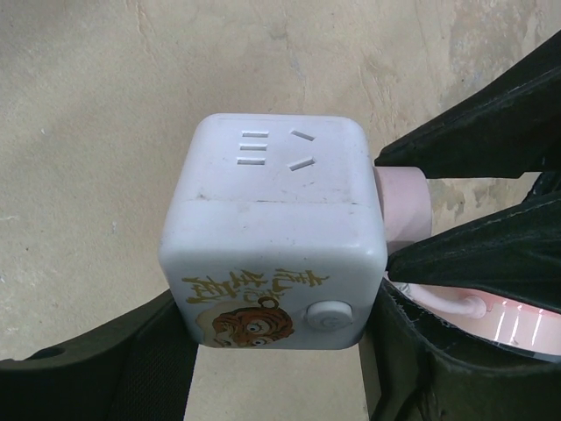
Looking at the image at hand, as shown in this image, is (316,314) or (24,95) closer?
(316,314)

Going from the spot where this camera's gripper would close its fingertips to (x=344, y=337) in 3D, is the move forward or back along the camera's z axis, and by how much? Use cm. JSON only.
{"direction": "back", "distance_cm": 3.6}

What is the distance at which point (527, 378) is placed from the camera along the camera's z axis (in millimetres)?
43

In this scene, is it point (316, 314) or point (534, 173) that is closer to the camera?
point (316, 314)

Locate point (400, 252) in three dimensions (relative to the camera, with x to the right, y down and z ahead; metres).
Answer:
(0.036, 0.012, 0.110)

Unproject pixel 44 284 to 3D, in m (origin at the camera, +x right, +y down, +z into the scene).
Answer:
(-0.122, 0.038, 0.201)

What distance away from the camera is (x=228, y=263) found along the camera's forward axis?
0.09m

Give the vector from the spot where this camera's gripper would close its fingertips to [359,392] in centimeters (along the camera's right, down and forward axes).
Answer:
(5.8, 11.2, 13.1)

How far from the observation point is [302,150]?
0.11 meters

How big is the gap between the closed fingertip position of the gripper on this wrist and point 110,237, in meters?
0.12

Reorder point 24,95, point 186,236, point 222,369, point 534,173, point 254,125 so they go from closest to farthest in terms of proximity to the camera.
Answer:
point 186,236, point 254,125, point 24,95, point 222,369, point 534,173

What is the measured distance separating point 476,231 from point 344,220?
0.118 feet

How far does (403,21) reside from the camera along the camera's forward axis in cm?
28.4

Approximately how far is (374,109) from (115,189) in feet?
0.60

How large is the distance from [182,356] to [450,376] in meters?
0.08

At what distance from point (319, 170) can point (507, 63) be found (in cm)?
32.8

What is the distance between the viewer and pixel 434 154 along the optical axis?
0.12 meters

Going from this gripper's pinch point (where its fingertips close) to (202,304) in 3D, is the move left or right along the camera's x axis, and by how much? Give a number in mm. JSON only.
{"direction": "left", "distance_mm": 23}

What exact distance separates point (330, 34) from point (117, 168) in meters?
0.17

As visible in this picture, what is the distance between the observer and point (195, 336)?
0.384ft

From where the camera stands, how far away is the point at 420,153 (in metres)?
0.12

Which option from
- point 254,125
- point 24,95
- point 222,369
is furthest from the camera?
point 222,369

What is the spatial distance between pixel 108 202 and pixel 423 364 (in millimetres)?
186

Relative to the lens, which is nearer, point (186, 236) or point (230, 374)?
point (186, 236)

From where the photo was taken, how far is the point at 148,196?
0.22 m

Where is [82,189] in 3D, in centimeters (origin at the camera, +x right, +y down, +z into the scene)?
(-10.5, -1.1, 20.7)

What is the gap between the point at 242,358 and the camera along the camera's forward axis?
0.799ft
